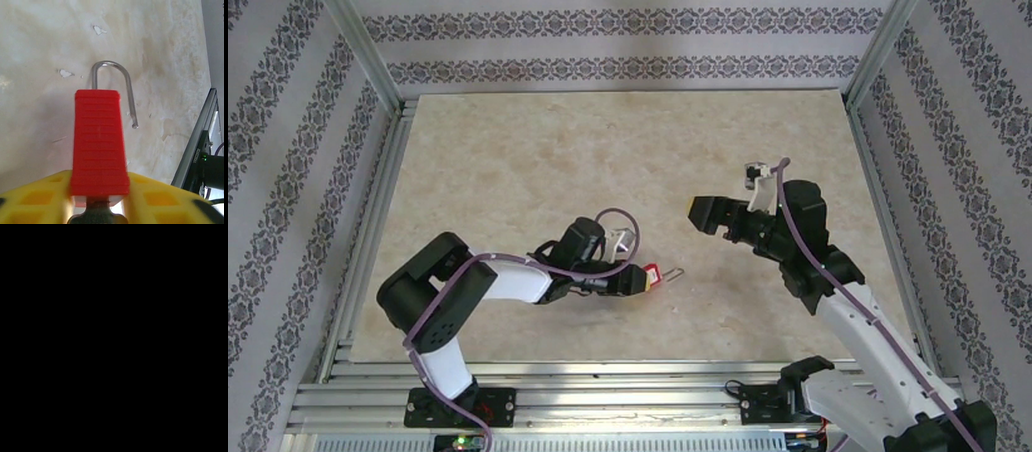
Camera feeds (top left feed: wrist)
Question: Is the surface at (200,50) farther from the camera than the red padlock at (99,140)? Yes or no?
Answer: yes

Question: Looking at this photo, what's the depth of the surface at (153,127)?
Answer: Roughly 21.9 centimeters.

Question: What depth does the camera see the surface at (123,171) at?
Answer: That's 6.6 centimeters.

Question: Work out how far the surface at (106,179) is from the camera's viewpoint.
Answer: Roughly 6.4 centimeters from the viewpoint.

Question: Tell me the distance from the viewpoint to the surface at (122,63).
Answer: Somewhere near 16.9 centimeters.

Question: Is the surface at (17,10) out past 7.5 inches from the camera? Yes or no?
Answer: no

